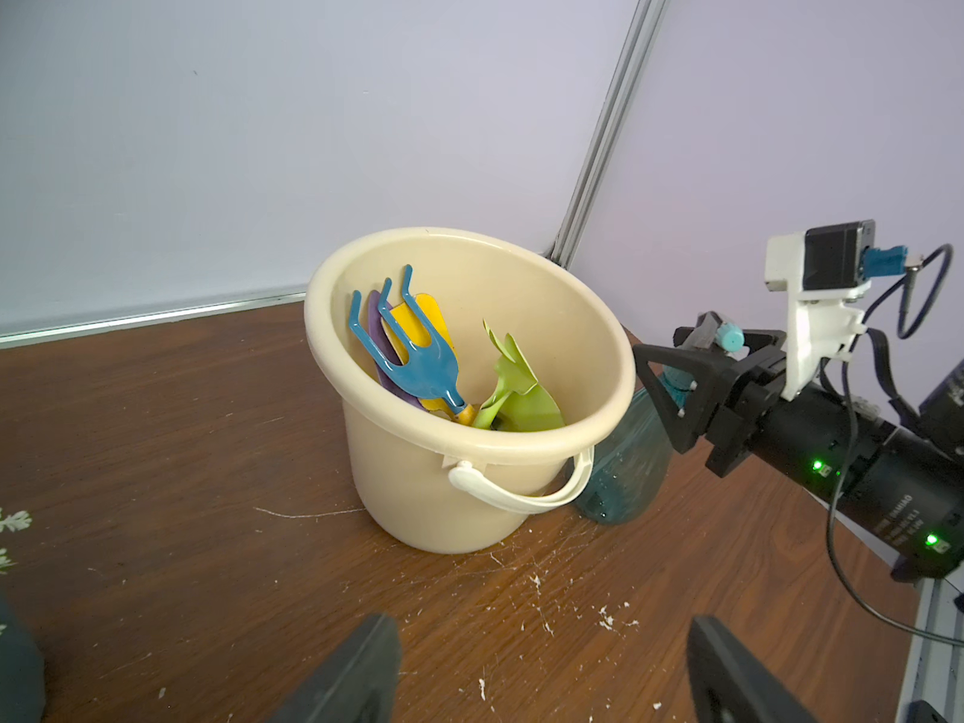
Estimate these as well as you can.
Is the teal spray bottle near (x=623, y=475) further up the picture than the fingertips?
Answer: Yes.
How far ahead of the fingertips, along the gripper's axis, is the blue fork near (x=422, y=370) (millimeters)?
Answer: 218 millimeters ahead.
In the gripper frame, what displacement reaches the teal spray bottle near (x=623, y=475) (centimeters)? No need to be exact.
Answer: Shift 8 centimeters to the right, 14 centimeters down and 23 centimeters forward.
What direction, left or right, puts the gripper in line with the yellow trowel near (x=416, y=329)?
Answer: My answer: left.
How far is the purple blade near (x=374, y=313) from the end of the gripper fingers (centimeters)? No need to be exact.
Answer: About 24 centimeters straight-line.
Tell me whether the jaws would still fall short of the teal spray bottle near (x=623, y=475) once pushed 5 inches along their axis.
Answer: Yes.
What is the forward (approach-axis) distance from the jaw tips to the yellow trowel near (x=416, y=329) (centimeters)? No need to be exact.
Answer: 24 centimeters.
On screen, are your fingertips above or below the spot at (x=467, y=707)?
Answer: The fingertips appear above the spot at (x=467, y=707) in the photo.
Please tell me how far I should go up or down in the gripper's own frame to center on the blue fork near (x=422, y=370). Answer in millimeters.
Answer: The TCP, moving up or down in the gripper's frame to center on the blue fork near (x=422, y=370), needs to go 39 millimeters down.
